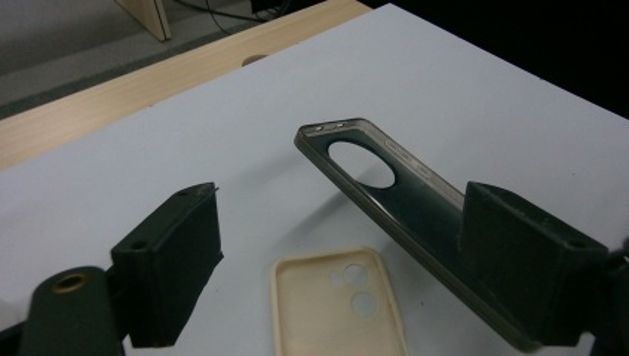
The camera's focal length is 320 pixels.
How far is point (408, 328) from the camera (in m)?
0.220
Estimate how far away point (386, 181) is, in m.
0.294
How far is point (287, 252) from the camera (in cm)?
24.6
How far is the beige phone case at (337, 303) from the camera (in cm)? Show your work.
Real size ~ 8.4 cm
Edge pixels: (274, 308), (394, 300)
Size in pixels = sqrt((394 - 274)**2 + (308 - 300)**2) = 120 px
Depth = focal length * real size / size in pixels = 320 * 8.4 / 120 = 22.4 cm
